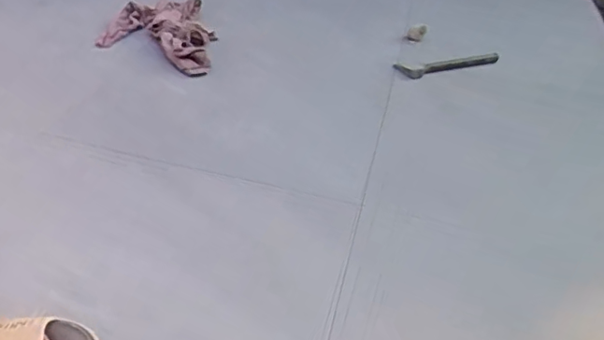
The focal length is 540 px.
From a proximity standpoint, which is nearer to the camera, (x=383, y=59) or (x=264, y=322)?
(x=264, y=322)

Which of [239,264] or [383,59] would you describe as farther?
[383,59]

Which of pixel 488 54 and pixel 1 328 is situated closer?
pixel 1 328

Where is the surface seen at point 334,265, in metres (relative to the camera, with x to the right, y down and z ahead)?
(0.048, 0.142, 0.806)

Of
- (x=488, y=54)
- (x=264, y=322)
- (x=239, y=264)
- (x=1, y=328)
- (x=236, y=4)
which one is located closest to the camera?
(x=1, y=328)

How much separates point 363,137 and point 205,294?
530 millimetres

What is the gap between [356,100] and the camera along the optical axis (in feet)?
4.127

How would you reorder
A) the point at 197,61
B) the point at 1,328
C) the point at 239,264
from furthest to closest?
the point at 197,61 → the point at 239,264 → the point at 1,328

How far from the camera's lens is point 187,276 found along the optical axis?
0.763 metres

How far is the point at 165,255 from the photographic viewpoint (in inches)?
31.40

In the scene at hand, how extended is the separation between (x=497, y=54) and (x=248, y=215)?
2.825 feet

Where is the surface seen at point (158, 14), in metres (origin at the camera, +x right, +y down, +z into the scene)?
(-0.351, -0.381, 1.330)

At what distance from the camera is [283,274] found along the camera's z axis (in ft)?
2.587

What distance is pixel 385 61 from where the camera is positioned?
1.379 meters

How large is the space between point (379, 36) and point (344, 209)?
0.736 m

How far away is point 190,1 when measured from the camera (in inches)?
54.49

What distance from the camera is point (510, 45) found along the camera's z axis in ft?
4.726

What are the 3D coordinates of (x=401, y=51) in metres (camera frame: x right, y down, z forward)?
(0.259, -0.308, 1.413)

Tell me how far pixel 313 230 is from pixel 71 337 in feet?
1.299

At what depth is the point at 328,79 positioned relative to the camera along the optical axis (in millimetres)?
1365

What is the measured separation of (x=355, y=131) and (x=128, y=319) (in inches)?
25.41

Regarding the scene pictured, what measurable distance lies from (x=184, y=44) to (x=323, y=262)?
64.9cm

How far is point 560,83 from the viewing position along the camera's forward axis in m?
1.333
